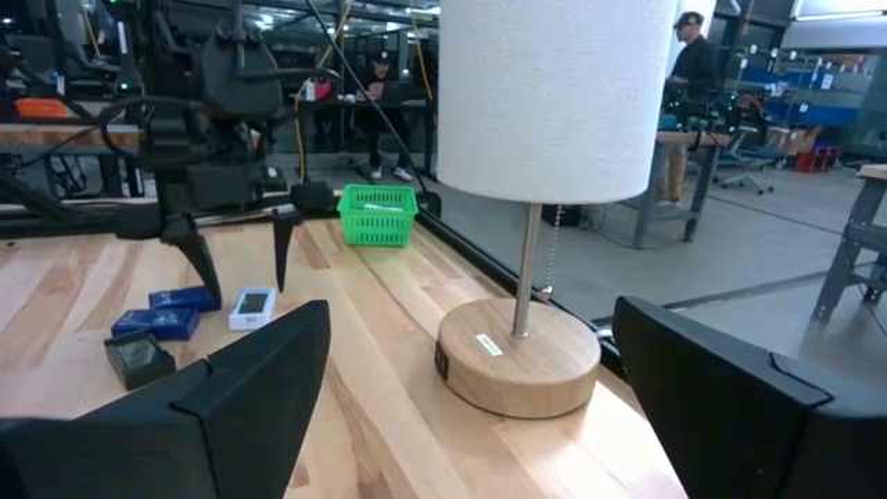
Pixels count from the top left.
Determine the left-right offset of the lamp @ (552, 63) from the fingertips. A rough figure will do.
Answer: Right by 5 cm.
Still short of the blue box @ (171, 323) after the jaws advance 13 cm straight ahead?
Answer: Yes.
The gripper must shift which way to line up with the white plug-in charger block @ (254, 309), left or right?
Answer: Left.
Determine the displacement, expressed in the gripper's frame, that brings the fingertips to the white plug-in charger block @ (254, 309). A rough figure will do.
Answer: Left by 19 cm; down by 15 cm; forward by 29 cm.
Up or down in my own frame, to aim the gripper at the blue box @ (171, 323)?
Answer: Down.
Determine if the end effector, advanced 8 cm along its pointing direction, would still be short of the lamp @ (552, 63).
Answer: Yes.
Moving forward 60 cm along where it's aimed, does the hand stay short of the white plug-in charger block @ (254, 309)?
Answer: No.
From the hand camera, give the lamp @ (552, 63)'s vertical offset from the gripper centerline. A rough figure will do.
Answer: Up by 6 cm.
